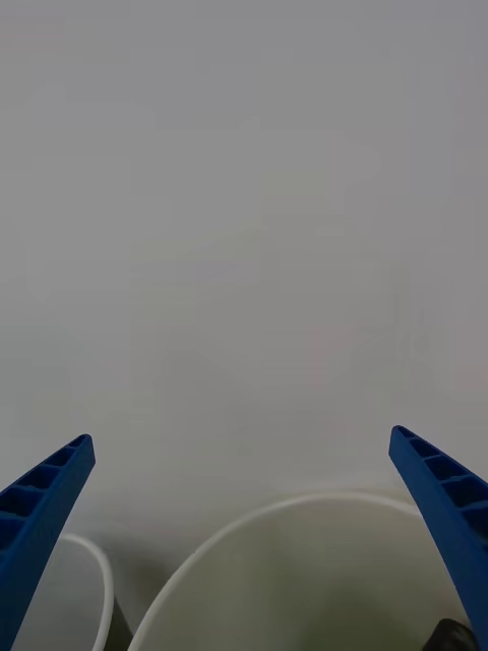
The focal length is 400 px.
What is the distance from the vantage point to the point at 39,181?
279 mm

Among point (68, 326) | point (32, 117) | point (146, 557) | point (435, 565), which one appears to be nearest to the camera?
point (435, 565)

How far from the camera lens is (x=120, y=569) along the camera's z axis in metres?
0.36

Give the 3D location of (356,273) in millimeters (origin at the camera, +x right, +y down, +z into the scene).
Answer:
(66, -31, 231)

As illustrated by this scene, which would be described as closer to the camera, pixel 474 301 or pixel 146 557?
pixel 474 301

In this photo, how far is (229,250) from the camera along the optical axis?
254 millimetres

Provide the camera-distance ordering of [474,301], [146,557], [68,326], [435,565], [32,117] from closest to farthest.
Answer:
[474,301] < [435,565] < [32,117] < [68,326] < [146,557]

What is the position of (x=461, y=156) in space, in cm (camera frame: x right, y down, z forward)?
(11.3, -8.8, 20.5)

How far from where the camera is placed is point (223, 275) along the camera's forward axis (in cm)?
25.9

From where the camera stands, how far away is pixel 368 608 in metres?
0.28

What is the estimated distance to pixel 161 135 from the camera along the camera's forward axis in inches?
9.79

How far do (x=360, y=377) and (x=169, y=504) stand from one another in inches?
7.51

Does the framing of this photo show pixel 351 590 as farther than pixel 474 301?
Yes

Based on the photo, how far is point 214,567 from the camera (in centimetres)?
26.7

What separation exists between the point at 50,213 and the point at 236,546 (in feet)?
0.88

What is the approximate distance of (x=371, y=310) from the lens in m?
0.23

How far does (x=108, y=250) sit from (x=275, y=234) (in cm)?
12.0

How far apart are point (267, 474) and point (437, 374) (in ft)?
0.44

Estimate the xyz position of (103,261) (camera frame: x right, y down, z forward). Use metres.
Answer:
(-0.099, -0.046, 0.283)

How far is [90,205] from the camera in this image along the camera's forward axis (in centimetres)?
27.4

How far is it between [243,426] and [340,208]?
0.16 meters

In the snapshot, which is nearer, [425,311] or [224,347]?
[425,311]

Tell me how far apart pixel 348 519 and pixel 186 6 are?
1.093 feet
